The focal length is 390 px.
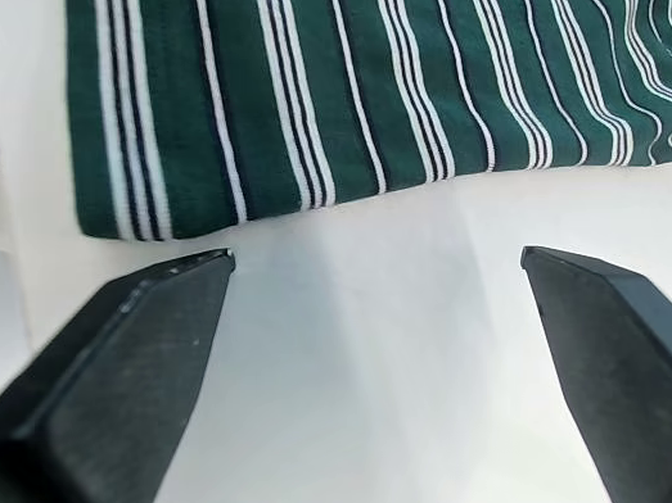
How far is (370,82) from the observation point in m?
0.116

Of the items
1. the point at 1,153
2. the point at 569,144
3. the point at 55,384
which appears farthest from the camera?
the point at 569,144

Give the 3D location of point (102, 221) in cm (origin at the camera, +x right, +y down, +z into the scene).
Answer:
(-5.1, -0.7, 9.1)

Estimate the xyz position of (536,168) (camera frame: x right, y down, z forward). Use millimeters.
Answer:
(74, -30, 138)

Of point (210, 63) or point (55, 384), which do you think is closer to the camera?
point (55, 384)

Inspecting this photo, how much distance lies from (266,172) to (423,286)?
0.187 feet

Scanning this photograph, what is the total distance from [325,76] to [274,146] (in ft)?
0.089

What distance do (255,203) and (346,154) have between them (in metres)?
0.029

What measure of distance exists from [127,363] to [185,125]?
2.29 inches

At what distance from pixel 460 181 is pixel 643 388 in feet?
0.273

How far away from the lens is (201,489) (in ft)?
0.319

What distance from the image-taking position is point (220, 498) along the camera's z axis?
3.86 inches

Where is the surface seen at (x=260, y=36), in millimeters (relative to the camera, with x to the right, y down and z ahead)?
(-20, -57, 105)

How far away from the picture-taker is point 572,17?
5.92 inches

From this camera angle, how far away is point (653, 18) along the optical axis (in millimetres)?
168

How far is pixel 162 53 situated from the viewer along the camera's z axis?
97 mm

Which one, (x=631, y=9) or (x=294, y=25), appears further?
(x=631, y=9)

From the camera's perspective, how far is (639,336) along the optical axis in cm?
5.7

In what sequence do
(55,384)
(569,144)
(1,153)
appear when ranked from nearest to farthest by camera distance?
(55,384) < (1,153) < (569,144)

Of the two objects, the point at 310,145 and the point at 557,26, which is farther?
the point at 557,26

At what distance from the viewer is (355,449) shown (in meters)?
0.108

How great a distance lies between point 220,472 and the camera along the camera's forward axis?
9.9cm

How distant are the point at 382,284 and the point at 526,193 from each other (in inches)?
2.58
